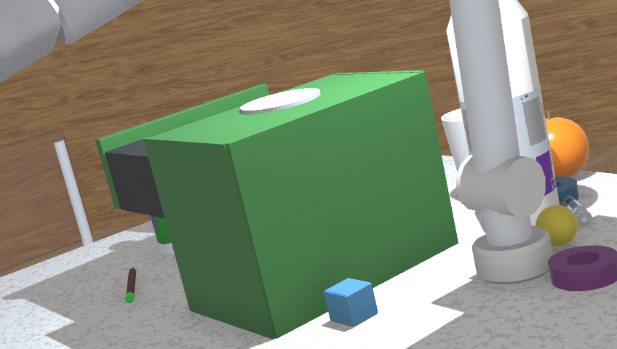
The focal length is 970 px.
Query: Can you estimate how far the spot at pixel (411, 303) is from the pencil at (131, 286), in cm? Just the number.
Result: 38
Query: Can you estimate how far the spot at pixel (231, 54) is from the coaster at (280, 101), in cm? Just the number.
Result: 352
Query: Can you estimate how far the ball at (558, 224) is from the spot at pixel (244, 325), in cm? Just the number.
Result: 33
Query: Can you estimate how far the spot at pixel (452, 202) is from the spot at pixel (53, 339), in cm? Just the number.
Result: 51
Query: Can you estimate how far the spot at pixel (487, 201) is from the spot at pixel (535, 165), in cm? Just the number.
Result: 6
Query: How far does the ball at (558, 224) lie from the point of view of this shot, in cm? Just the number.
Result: 98
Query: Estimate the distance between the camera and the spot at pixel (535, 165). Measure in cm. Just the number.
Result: 93
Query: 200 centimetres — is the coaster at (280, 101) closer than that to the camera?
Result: yes
